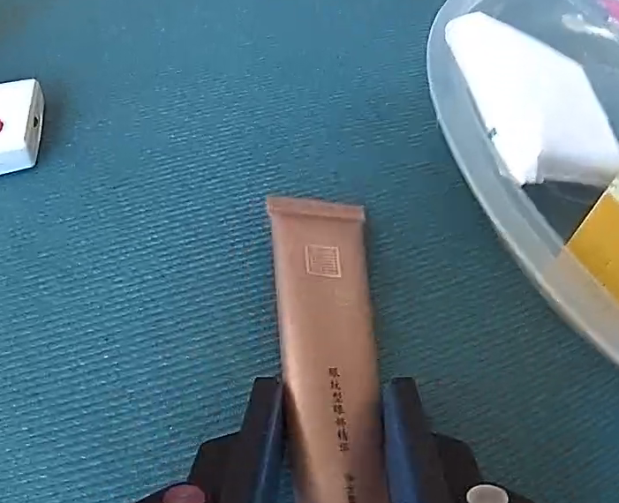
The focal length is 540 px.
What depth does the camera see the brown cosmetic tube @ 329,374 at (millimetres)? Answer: approx. 117 millimetres
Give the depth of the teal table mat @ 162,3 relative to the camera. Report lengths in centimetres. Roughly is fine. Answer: approx. 24 centimetres
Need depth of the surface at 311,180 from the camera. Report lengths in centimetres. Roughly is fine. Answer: approx. 18 centimetres
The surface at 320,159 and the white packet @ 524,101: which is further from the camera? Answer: the surface at 320,159
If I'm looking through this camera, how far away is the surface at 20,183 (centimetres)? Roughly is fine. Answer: approx. 16 centimetres
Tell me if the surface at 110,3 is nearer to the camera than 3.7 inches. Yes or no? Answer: no
